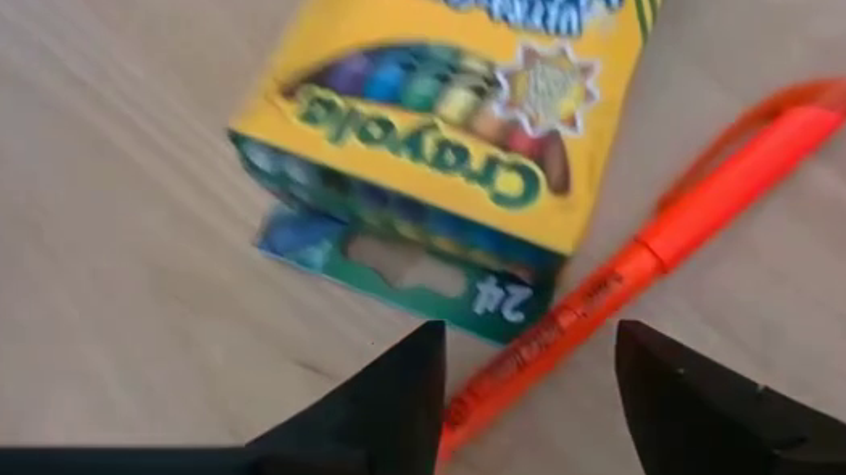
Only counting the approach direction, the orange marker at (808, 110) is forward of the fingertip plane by 2.8 cm.
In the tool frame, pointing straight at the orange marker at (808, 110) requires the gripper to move up.
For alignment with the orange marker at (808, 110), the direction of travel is right.
